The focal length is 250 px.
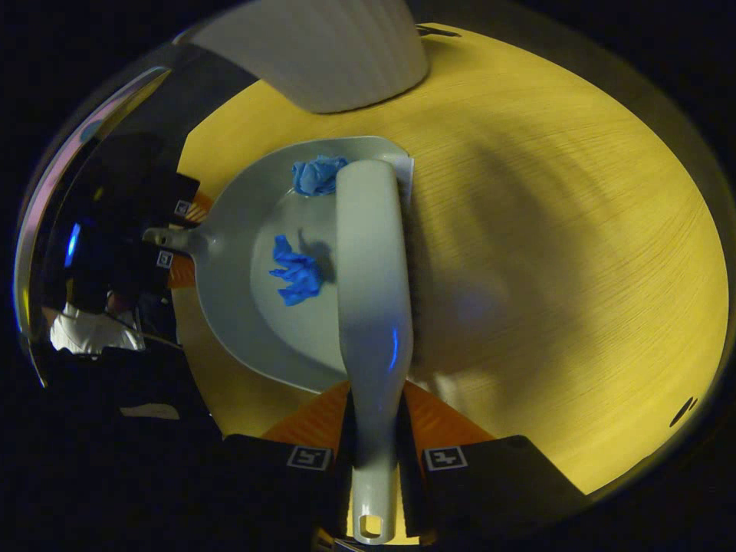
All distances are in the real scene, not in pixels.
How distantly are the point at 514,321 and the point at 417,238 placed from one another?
0.305ft

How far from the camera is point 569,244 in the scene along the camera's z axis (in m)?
0.124

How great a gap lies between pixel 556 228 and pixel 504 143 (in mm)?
85

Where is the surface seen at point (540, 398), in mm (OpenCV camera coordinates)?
(124, 99, 123)

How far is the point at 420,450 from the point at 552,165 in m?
0.218

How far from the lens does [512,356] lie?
136 mm

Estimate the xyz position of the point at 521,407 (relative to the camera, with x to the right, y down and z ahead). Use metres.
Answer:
(0.112, 0.108, 0.127)

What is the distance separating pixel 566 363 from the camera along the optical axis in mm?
119

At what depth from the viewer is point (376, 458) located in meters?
0.087

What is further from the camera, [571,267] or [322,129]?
[322,129]

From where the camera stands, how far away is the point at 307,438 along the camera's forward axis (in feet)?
0.250

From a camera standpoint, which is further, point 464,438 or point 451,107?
point 451,107

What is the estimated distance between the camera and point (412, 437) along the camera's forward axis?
7.8cm

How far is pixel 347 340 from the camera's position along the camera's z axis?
4.19 inches

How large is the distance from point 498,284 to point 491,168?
9.6 centimetres

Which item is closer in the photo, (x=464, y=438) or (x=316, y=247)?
(x=464, y=438)

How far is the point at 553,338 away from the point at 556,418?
7.9 centimetres

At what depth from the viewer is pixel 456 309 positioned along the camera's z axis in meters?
0.153

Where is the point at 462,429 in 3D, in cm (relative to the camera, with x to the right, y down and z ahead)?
(4.0, 7.5, 8.0)

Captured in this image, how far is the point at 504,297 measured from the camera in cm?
14.1

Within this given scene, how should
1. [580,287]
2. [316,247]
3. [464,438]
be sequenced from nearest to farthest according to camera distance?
[464,438]
[580,287]
[316,247]

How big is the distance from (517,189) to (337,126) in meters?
0.180

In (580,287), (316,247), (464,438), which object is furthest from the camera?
(316,247)
